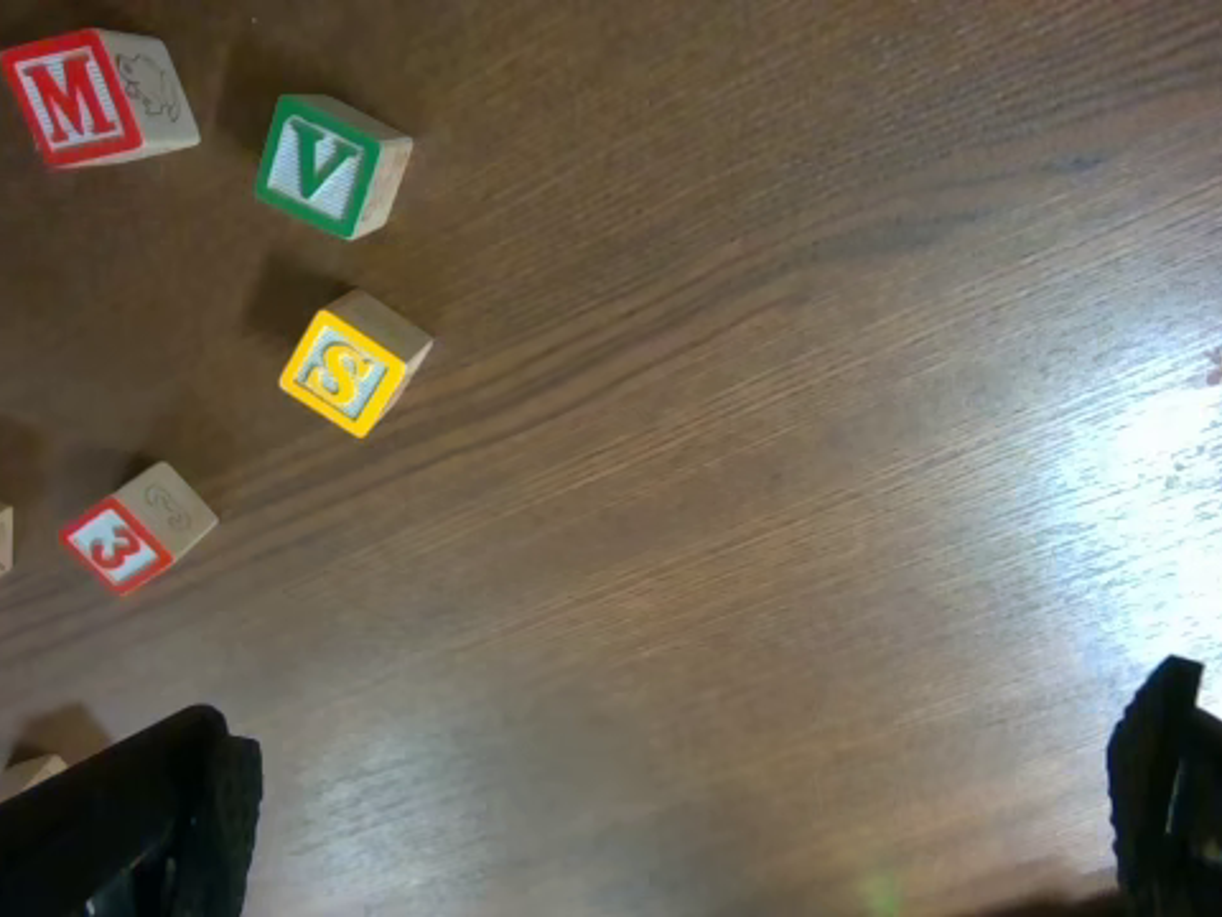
<question>If the camera pans right, does the yellow-faced cube at <362, 347> leave the frame later or earlier than whatever is at the centre right now?</question>
<answer>Earlier.</answer>
<question>What sign is the green-faced cube at <334, 154>'s horizontal offset from centre if rightward counts as positive, positive or negative?</question>
<answer>Negative.</answer>
<question>Is the claim 'the green-faced cube at <334, 154> is not on the right side of the photo' correct?</question>
<answer>Yes.</answer>
